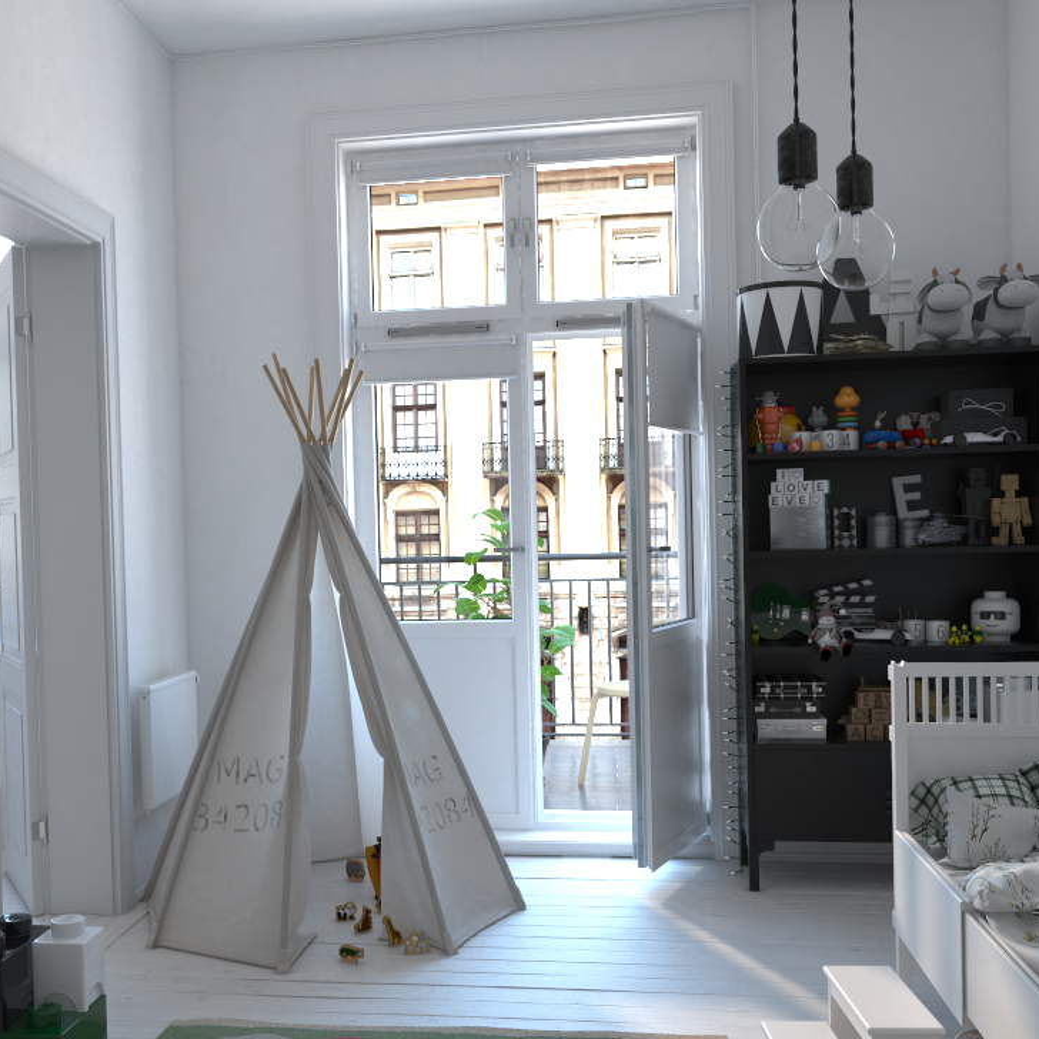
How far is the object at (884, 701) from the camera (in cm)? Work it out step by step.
Opposite edges: (852, 695), (948, 703)
Actual span ≈ 31.4 cm
Span in the image = √((948 - 852)² + (703 - 695)²) = 96 px
Focal length ≈ 1270 px
Depth = focal length × actual span / span in the image = 1270 × 31.4 / 96 = 415.4 cm
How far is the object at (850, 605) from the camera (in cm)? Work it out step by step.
Opposite edges: (817, 614), (876, 600)
Actual span ≈ 19.9 cm
Span in the image = √((876 - 817)² + (614 - 600)²) = 61 px
Depth = focal length × actual span / span in the image = 1270 × 19.9 / 61 = 414.3 cm
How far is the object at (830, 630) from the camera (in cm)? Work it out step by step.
Opposite edges: (821, 607), (844, 657)
Actual span ≈ 16.8 cm
Span in the image = √((844 - 821)² + (657 - 607)²) = 55 px
Depth = focal length × actual span / span in the image = 1270 × 16.8 / 55 = 387.9 cm
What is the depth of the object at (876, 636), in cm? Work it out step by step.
Opposite edges: (842, 634), (908, 637)
Actual span ≈ 20.8 cm
Span in the image = √((908 - 842)² + (637 - 634)²) = 66 px
Depth = focal length × actual span / span in the image = 1270 × 20.8 / 66 = 400.2 cm
